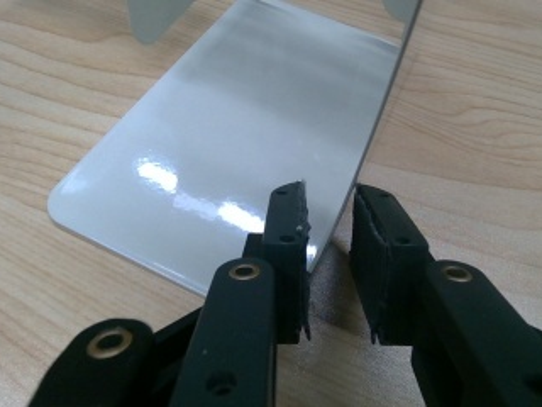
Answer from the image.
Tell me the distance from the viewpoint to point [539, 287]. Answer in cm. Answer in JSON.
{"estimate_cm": 10.6}
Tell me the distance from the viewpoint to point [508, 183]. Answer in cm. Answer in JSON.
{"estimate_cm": 12.6}
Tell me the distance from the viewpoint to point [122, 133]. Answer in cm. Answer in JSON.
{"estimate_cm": 13.6}
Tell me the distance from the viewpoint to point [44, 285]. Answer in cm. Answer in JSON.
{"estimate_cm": 10.8}
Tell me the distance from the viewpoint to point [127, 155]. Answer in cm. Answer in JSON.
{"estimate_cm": 13.1}
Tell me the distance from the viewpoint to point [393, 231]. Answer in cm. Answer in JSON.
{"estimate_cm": 7.5}
